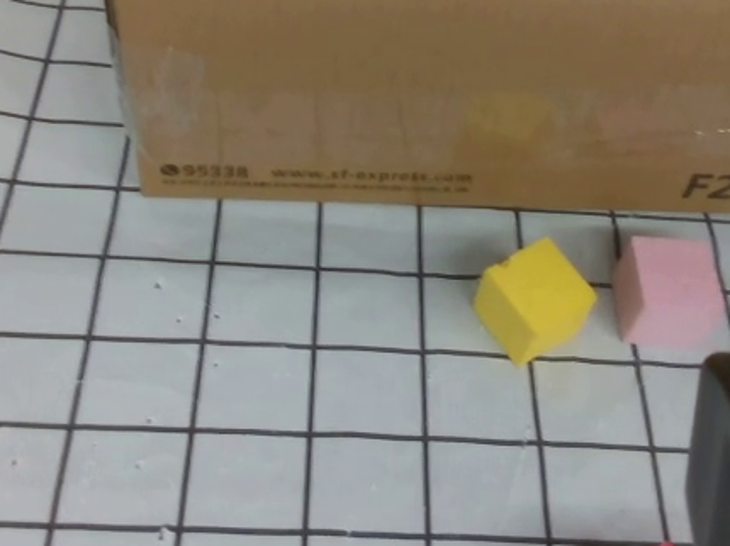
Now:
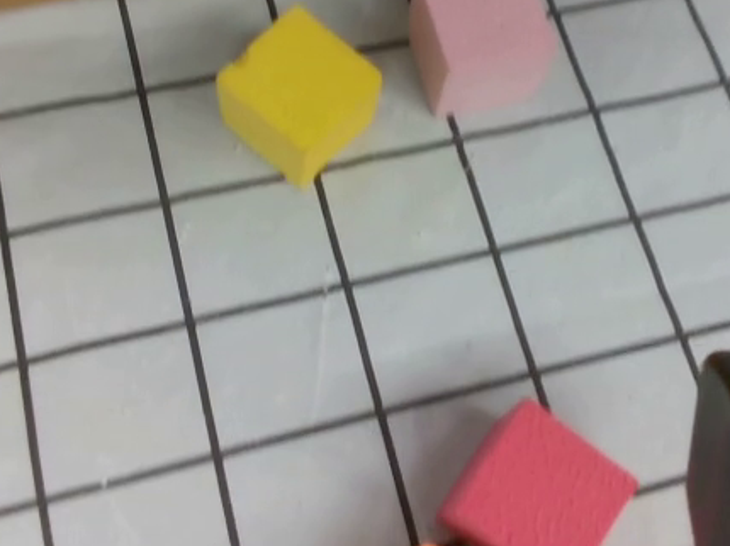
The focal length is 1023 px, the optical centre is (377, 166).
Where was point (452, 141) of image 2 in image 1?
[632, 363]
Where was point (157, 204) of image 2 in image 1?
[417, 352]
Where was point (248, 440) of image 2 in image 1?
[451, 533]
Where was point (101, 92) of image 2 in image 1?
[394, 269]
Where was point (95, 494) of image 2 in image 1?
[342, 538]
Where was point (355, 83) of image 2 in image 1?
[577, 300]
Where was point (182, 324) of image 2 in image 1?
[419, 439]
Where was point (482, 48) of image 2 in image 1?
[670, 298]
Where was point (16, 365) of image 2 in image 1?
[305, 435]
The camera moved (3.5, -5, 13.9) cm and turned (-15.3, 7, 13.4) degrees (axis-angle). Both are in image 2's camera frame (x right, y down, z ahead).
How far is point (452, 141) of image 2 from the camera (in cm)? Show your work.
In image 1: (632, 363)
Lens distortion: small
With the camera's turn undone = (632, 363) rotated by (15.3, -7, -13.4) degrees = (507, 40)
Shift in y = 40 − 141 = -101 px
Pixels from centre = 40 − 166 = -126 px
Depth = (focal length × move down − pixels from centre × move ahead) ÷ shift = (1023 × (-5) − (-126) × 13.9) ÷ (-101) = (-5115 − (-1751.4)) ÷ (-101) = -3363.6 ÷ (-101) = 33.3 cm
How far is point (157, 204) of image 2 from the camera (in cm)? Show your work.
In image 1: (417, 352)
Lens distortion: small
With the camera's turn undone = (417, 352) rotated by (15.3, -7, -13.4) degrees = (302, 79)
Shift in x = 302 − 157 = 145 px
Pixels from centre = 302 − 377 = -75 px
Depth = (focal length × move right − pixels from centre × move ahead) ÷ shift = (1023 × 3.5 − (-75) × 13.9) ÷ 145 = (3580.5 − (-1042.5)) ÷ 145 = 4623 ÷ 145 = 31.9 cm
